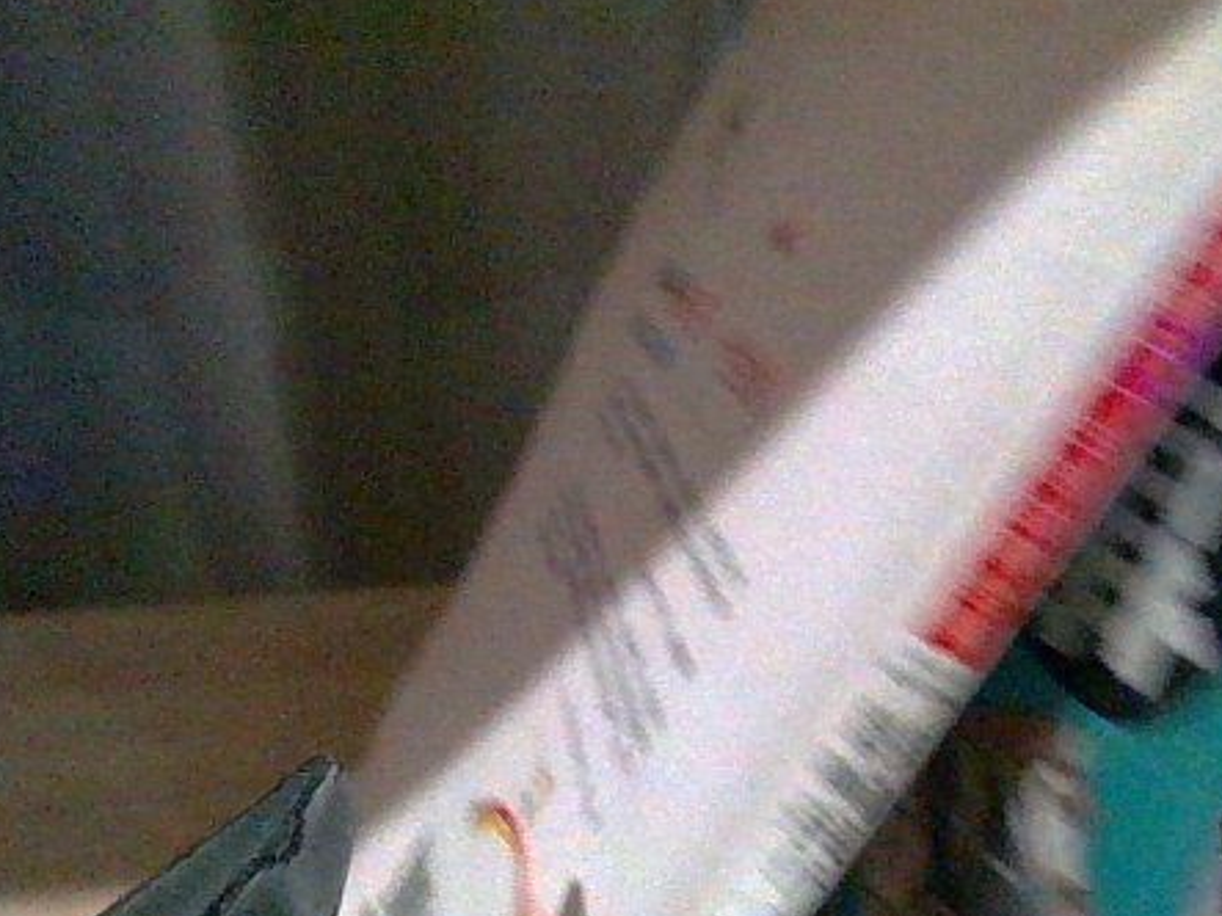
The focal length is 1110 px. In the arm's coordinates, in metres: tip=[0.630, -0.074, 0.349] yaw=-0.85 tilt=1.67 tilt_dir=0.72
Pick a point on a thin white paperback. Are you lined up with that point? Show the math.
Thin white paperback: at (911, 536)
Where the gripper would land if it went straight down: (784, 813)
Offset right in the image ≈ 0.011 m
Offset up in the image ≈ 0.011 m
Image right, in the arm's axes = (cos(yaw), sin(yaw)) = (cos(-0.85), sin(-0.85)) = (0.660, -0.751)
Image up, in the arm's axes = (-sin(yaw), cos(yaw)) = (0.751, 0.660)
Move = offset right × image right + offset up × image up = 0.011 × (0.660, -0.751) + 0.011 × (0.751, 0.660) = (0.016, -0.001) m
New position = tip + move = (0.630, -0.074) + (0.016, -0.001) = (0.646, -0.075) m
Length of the move = √(0.016² + (-0.001)²) = 0.016 m
Lined up (within 0.02 m)? 0.016 < 0.02, so yes
